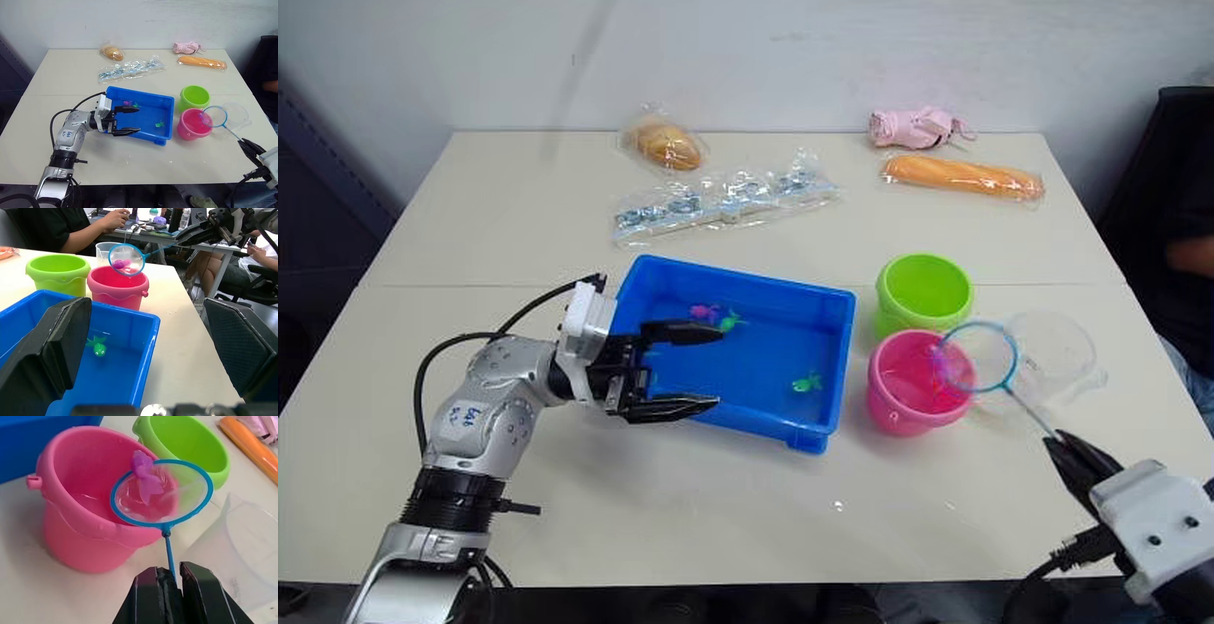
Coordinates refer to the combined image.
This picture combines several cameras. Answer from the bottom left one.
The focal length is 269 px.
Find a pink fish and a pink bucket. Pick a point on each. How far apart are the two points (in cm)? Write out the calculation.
Pink fish: pixel (146, 479), depth: about 20.6 cm
Pink bucket: pixel (84, 493), depth: about 27.4 cm
Difference across the image: about 6.6 cm
Depth difference = 27.4 - 20.6 = 6.8 cm
Total distance = sqrt(difference across the image^2 + depth difference^2) = sqrt(6.6^2 + 6.8^2) = 9.5 cm
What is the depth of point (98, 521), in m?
0.18
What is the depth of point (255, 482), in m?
0.54
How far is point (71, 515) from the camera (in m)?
0.18
